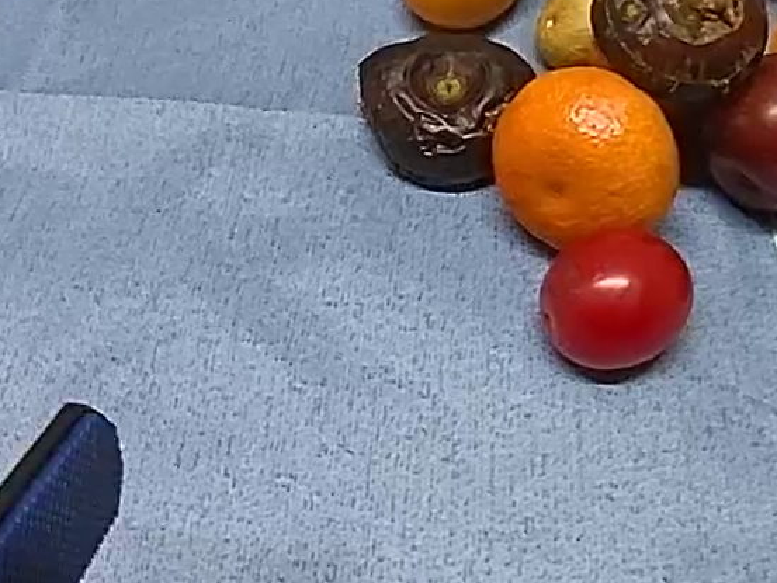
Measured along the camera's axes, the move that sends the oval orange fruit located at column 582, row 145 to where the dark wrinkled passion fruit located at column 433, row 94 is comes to 3 cm to the left, 1 cm up and 3 cm forward.
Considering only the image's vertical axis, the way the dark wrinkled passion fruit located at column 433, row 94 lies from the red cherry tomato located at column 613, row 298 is up.
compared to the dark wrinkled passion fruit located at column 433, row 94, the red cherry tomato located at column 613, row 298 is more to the right in this shot.
